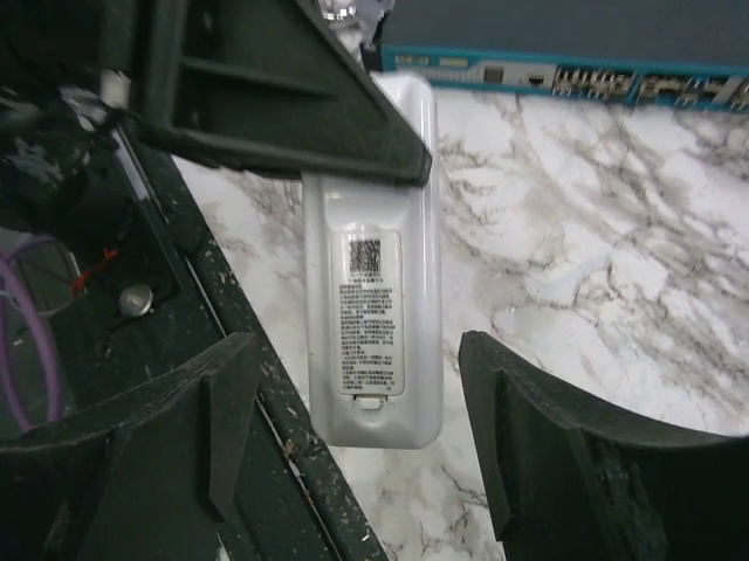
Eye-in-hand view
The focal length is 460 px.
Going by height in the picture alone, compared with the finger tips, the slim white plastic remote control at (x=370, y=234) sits higher.
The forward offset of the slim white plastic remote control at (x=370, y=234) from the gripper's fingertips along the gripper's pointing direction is 0.03m.
